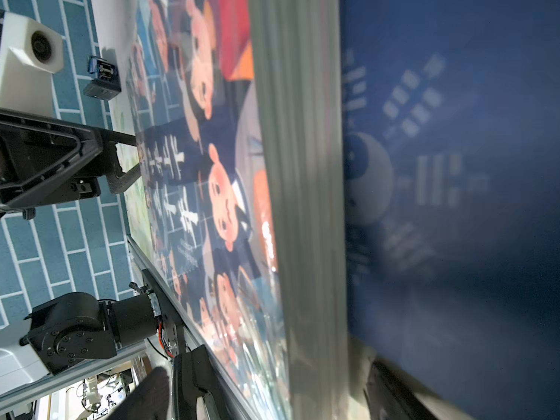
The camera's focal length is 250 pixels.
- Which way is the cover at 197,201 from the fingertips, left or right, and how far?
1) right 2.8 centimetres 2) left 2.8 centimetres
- 2)
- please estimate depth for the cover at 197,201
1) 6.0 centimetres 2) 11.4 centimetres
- 2)
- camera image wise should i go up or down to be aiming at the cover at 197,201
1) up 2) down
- 1)
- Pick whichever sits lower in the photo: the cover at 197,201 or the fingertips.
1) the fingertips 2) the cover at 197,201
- 1)
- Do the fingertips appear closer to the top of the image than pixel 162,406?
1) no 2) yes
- 2)
